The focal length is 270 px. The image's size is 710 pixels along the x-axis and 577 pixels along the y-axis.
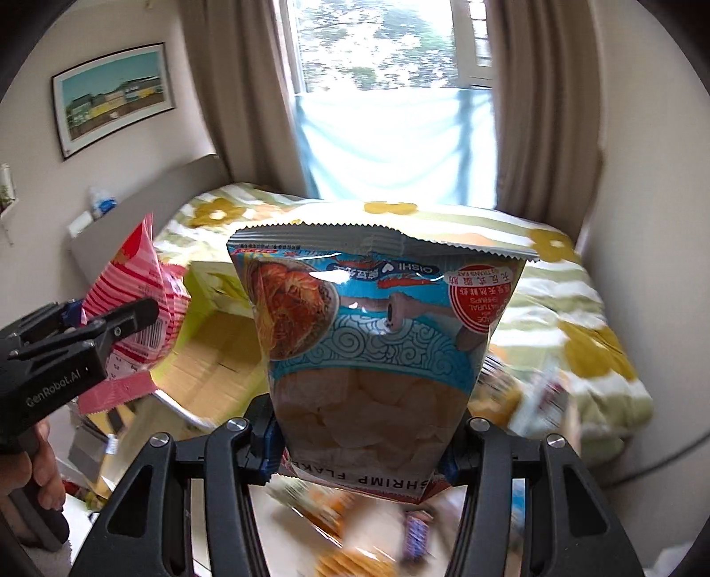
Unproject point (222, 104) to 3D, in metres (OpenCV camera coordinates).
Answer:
(-0.777, -1.166, 1.135)

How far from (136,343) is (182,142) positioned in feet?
5.349

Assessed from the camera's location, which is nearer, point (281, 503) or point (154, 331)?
point (154, 331)

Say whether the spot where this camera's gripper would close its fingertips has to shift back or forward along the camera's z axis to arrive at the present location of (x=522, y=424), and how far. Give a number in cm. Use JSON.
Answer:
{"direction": "forward", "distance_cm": 8.9}

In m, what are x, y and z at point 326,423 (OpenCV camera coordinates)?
(-0.009, 0.037, 0.078)

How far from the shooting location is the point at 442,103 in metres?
1.051

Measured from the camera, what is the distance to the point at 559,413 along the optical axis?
219 millimetres

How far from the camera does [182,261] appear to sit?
35.90 inches

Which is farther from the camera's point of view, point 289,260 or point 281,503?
point 281,503

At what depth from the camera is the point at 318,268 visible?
0.079 metres

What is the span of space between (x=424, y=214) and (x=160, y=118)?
1.549 meters

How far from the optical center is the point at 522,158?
0.931 meters

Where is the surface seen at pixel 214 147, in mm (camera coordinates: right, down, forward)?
(-875, -972, 1333)

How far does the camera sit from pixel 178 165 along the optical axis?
1182 millimetres

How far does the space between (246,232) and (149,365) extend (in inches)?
7.96

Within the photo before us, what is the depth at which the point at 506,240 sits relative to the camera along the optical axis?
889 millimetres

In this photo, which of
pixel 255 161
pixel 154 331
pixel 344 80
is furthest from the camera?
pixel 255 161

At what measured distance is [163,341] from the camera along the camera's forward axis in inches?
7.77

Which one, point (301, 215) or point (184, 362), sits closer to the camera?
point (184, 362)

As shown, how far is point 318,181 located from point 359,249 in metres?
1.652

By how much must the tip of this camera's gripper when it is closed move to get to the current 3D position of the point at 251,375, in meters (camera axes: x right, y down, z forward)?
(-0.159, 0.074, 0.258)

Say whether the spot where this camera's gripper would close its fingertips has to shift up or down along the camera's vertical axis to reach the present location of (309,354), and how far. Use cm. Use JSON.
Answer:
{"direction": "up", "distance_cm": 2.2}

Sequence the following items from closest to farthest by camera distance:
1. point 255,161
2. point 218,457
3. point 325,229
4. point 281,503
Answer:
point 218,457
point 325,229
point 281,503
point 255,161

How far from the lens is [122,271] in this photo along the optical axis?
0.469 ft

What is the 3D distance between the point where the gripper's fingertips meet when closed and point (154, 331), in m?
0.179

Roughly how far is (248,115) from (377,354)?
1722 mm

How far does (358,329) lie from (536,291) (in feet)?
2.716
